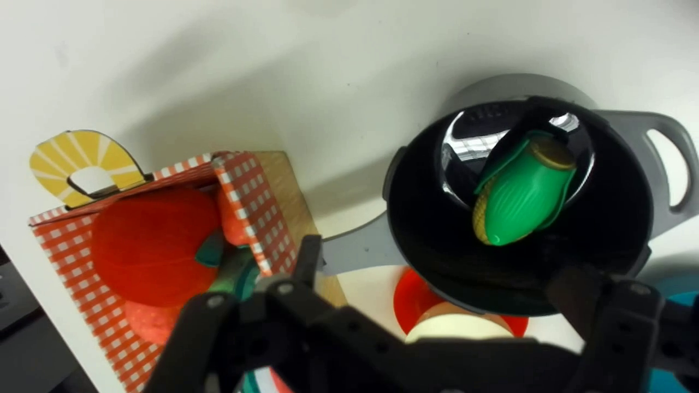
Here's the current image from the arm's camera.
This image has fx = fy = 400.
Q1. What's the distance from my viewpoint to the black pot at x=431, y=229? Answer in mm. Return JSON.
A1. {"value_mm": 248}

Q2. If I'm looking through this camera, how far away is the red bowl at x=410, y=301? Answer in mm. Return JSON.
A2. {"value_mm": 307}

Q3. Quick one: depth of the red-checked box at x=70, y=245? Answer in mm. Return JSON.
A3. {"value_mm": 298}

